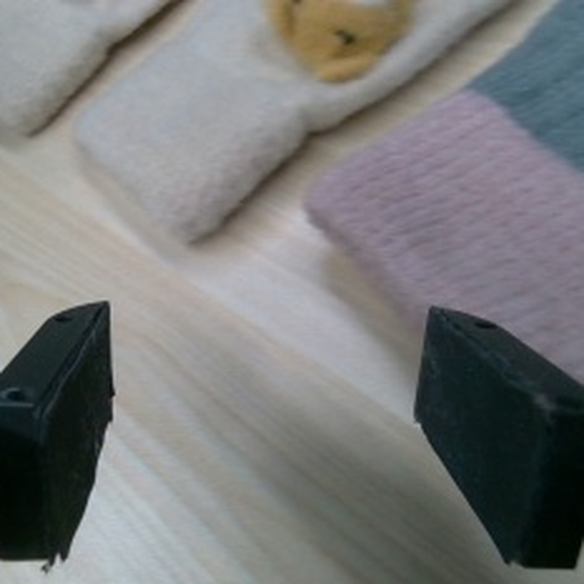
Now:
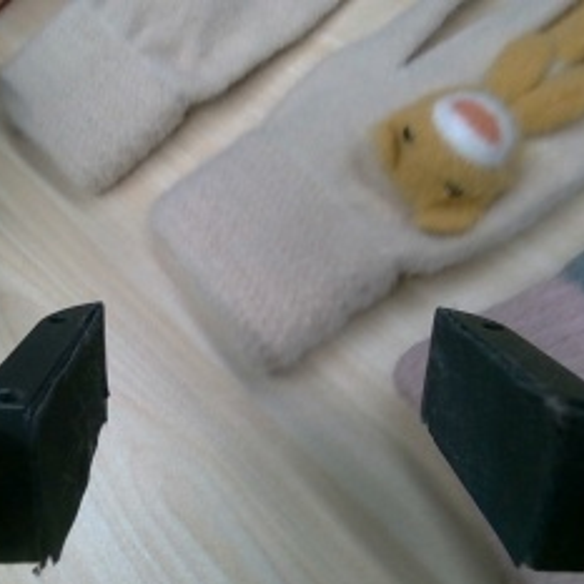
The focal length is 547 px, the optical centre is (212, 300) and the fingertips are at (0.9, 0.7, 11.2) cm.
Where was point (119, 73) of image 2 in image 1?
[40, 22]
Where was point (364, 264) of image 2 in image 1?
[268, 117]
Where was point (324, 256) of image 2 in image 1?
[229, 119]
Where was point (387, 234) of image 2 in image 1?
[289, 90]
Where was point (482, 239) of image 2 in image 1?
[383, 78]
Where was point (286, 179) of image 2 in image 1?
[194, 70]
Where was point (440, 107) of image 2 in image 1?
out of view
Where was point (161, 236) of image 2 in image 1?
[82, 144]
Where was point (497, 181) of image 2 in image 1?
[387, 22]
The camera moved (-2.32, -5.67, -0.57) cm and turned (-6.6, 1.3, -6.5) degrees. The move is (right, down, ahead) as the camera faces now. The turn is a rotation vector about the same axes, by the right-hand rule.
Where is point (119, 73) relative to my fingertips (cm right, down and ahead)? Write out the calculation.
In image 1: (40, 22)
Lens distortion: small
With the camera's turn undone = (40, 22) rotated by (6.6, -1.3, 6.5) degrees = (52, -85)
Disparity in y = -85 − 73 = -158 px
Pixels from centre = -85 − 300 = -385 px
Depth = (focal length × move down − pixels from centre × move ahead) ÷ disparity = (547 × (-5.67) − (-385) × (-0.57)) ÷ (-158) = (-3101.49 − 219.45) ÷ (-158) = -3320.94 ÷ (-158) = 21.0 cm
Right of the camera = (x − centre x) × depth ÷ focal length = (119 − 212) × 21.0 ÷ 547 = -3.6 cm
Down from the camera = (y − centre y) × depth ÷ focal length = (73 − 300) × 21.0 ÷ 547 = -8.7 cm
Offset = (right, down, depth) − fingertips = (-3.6, -8.7, 21.0) − (0.9, 0.7, 11.2) = (-4.5, -9.4, 9.8) cm
Between the fingers? no
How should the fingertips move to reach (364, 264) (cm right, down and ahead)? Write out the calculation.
In image 1: (268, 117)
Lens distortion: small
With the camera's turn undone = (268, 117) rotated by (6.6, -1.3, 6.5) degrees = (283, 52)
Disparity in y = 52 − 264 = -212 px
Pixels from centre = 52 − 300 = -248 px
Depth = (focal length × move down − pixels from centre × move ahead) ÷ disparity = (547 × (-5.67) − (-248) × (-0.57)) ÷ (-212) = (-3101.49 − 141.36) ÷ (-212) = -3242.85 ÷ (-212) = 15.3 cm
Right of the camera = (x − centre x) × depth ÷ focal length = (364 − 212) × 15.3 ÷ 547 = 4.3 cm
Down from the camera = (y − centre y) × depth ÷ focal length = (264 − 300) × 15.3 ÷ 547 = -1.0 cm
Offset = (right, down, depth) − fingertips = (4.3, -1.0, 15.3) − (0.9, 0.7, 11.2) = (3.4, -1.7, 4.1) cm
Between the fingers? no
